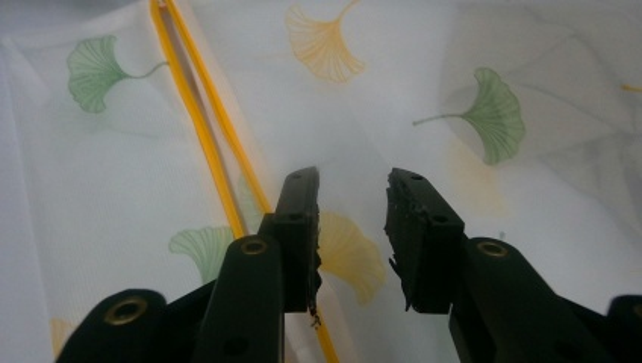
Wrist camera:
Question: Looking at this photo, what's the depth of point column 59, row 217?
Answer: 0.16 metres

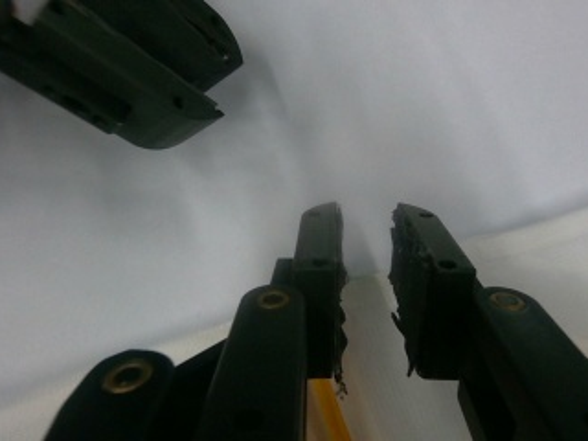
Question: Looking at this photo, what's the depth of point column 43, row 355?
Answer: 0.12 metres

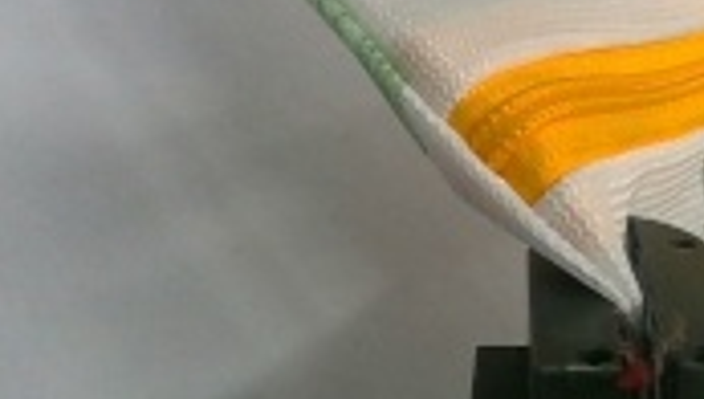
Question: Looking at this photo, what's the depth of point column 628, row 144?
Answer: 0.15 metres

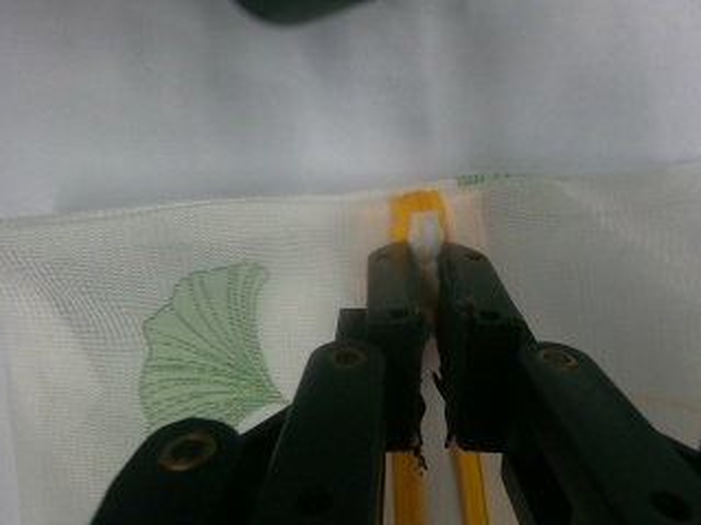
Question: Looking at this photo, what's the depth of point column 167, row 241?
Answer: 0.12 metres

